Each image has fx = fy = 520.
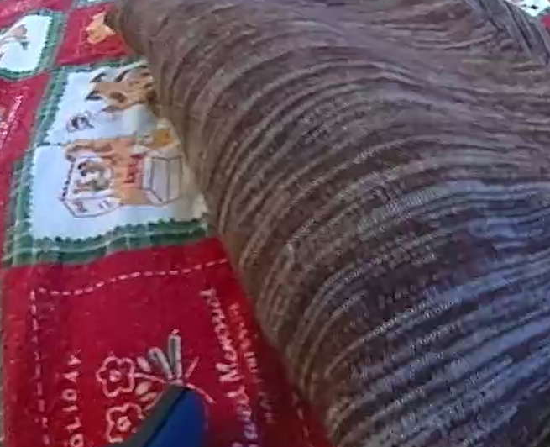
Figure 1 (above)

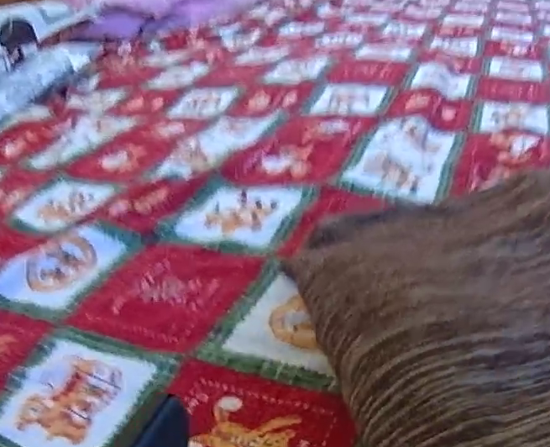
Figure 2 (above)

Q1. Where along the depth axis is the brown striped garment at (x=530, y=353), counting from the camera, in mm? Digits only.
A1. 181

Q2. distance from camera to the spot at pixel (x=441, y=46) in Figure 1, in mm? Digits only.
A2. 195

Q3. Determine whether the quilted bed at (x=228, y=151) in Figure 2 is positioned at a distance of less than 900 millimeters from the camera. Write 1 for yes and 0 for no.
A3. 1

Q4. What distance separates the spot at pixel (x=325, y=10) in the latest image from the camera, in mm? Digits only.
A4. 1068

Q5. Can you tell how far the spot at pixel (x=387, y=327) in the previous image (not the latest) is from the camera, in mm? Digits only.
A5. 93

